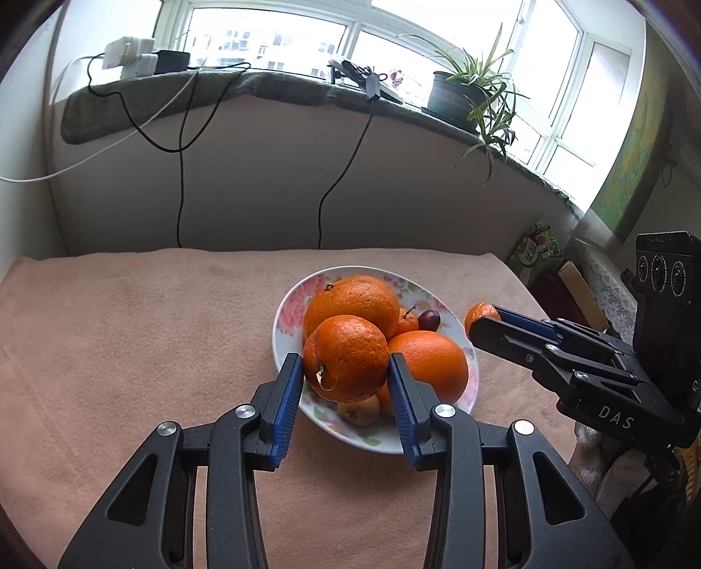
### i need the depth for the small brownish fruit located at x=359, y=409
Looks like 15.4 centimeters.

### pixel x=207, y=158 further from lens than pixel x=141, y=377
yes

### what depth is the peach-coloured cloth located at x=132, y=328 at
The peach-coloured cloth located at x=132, y=328 sits about 17.6 centimeters away.

